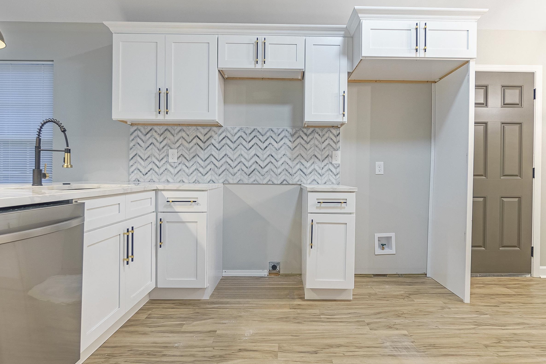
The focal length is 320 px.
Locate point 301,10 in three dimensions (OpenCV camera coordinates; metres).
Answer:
(0.27, -1.59, 2.88)

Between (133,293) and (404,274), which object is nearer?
(133,293)

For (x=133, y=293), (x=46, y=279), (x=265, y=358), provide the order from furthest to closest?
(x=133, y=293)
(x=265, y=358)
(x=46, y=279)

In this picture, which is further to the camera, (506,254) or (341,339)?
(506,254)

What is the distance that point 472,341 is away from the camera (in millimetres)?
1842

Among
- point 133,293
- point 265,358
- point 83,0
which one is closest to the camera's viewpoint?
point 265,358

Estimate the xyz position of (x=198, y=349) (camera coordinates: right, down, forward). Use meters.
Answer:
(-0.41, 0.93, 1.82)

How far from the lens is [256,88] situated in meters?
3.05

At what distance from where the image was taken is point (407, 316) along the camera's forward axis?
2.19 m

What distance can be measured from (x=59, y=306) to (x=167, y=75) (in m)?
1.92

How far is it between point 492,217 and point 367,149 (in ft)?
4.59

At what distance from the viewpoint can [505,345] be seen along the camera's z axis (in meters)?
1.80

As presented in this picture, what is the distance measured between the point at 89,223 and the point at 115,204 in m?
0.27

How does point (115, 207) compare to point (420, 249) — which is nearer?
point (115, 207)

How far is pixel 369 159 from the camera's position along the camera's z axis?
308 cm

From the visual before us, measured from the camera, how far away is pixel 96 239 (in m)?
1.68

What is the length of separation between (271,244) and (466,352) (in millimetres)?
1790

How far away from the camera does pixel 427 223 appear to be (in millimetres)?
3075

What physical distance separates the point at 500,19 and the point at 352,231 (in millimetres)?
2545

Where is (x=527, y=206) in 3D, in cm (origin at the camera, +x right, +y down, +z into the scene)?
(252, 24, 300)

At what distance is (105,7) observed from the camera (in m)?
2.94

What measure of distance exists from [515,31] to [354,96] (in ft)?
5.67

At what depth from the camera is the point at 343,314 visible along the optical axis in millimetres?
2251
